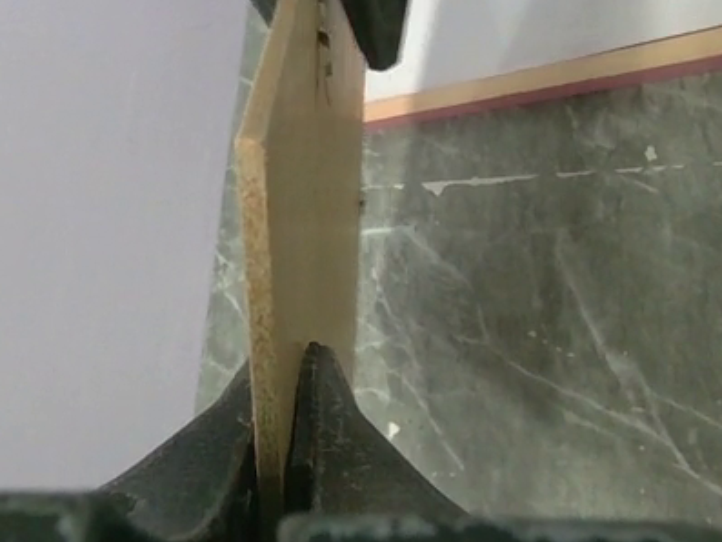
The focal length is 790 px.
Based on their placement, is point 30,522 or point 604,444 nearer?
point 30,522

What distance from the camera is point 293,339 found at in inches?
4.54

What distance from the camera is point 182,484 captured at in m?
0.079

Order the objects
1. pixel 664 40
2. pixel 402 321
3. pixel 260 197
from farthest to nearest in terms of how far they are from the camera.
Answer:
pixel 402 321 > pixel 664 40 > pixel 260 197

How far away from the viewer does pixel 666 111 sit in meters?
0.449

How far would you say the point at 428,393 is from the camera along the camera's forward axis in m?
0.552

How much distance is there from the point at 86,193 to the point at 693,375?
52.0 centimetres

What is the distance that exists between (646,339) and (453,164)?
0.620ft

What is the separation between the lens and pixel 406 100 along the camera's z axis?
23.63 inches

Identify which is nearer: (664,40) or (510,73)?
(664,40)

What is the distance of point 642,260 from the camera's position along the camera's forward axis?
447 millimetres

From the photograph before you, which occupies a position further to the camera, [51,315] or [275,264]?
[51,315]

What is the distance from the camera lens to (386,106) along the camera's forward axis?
61.8 cm

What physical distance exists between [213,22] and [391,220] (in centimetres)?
31.8

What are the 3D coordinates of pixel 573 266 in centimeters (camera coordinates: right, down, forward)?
(12.8, -0.3, 47.9)

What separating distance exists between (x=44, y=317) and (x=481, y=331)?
0.387 meters

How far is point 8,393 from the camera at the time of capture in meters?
0.657

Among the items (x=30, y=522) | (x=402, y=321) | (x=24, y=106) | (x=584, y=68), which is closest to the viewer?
(x=30, y=522)

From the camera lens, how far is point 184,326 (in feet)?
2.506

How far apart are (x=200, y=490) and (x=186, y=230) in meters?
0.705

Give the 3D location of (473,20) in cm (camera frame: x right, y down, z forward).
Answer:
(8.0, -18.0, 56.4)

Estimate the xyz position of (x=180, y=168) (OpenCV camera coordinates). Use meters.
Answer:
(-0.176, -0.100, 0.757)

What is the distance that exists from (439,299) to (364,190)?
0.120 metres
